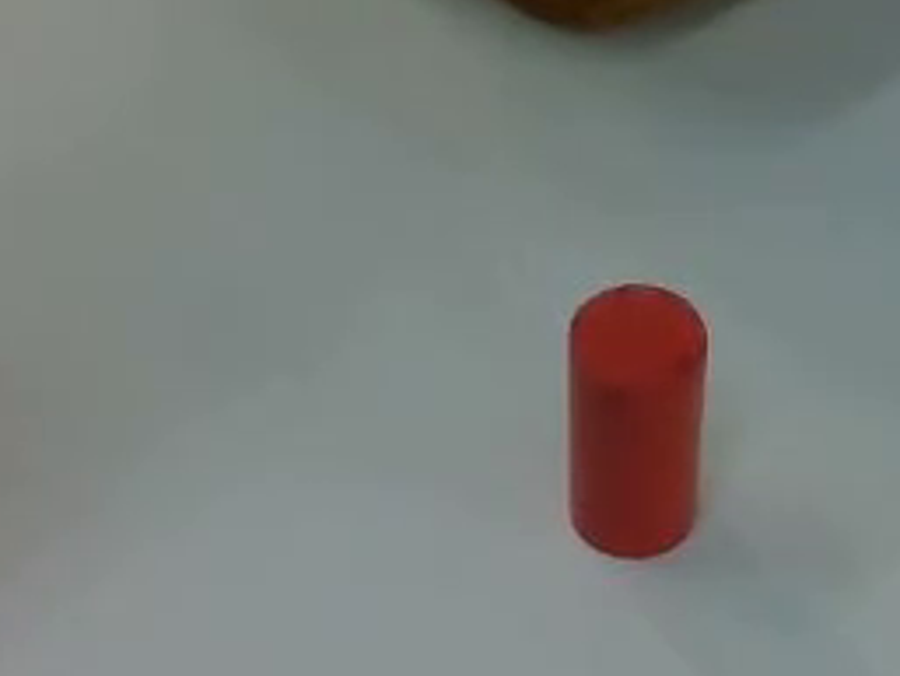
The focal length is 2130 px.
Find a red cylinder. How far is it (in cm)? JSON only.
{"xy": [635, 338], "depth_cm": 44.0}
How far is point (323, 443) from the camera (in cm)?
50.3
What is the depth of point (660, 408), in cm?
44.0
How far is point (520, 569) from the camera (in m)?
0.477
